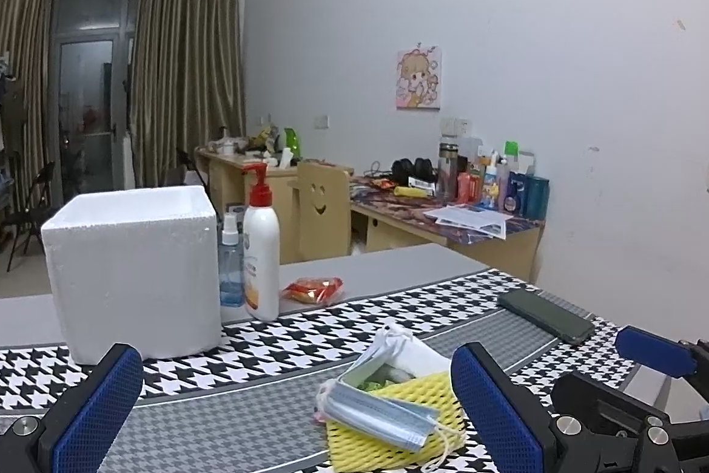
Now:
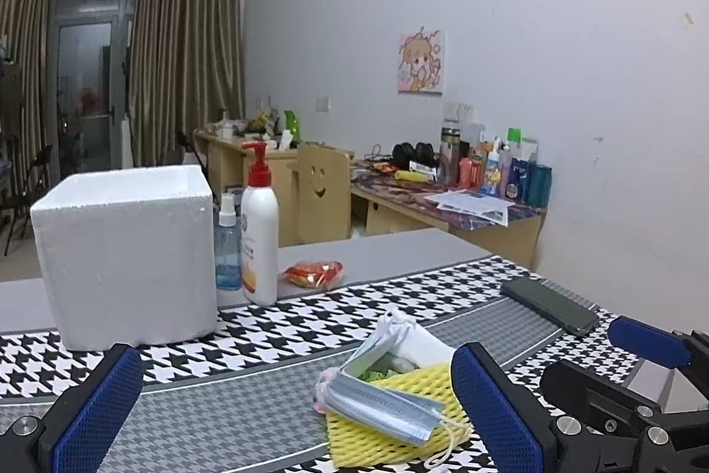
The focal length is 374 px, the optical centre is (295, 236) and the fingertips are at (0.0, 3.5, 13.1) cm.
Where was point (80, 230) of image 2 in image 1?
[89, 249]
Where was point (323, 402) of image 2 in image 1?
[323, 411]
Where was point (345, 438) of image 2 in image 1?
[344, 445]
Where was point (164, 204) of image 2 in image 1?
[170, 224]
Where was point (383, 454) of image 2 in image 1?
[381, 460]
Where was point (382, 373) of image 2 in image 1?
[379, 383]
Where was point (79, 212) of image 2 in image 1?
[88, 231]
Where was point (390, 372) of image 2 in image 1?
[388, 382]
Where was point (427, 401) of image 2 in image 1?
[423, 408]
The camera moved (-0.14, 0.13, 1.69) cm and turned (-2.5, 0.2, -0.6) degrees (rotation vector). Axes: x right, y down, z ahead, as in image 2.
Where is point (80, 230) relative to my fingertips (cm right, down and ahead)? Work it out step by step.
Match in image 1: (89, 249)
Lens distortion: too large to triangulate
Depth by eye ≈ 29.9 cm
Right of the camera ≈ -19.5 cm
Down from the camera ≈ -0.5 cm
From the fingertips = (right, down, depth) - fingertips = (-19.5, -0.5, 29.9) - (0.0, 3.5, 13.1) = (-19.5, -4.0, 16.8) cm
Would closing now pinch that exact spot? no
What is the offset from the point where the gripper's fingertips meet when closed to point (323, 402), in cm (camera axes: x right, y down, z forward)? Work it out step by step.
Match in image 1: (323, 411)
Lens distortion: too large to triangulate
Depth by eye ≈ 28.9 cm
Right of the camera ≈ 2.3 cm
Down from the camera ≈ 13.8 cm
From the fingertips = (right, down, depth) - fingertips = (2.3, 13.8, 28.9) - (0.0, 3.5, 13.1) = (2.3, 10.3, 15.8) cm
Would closing now pinch that exact spot? no
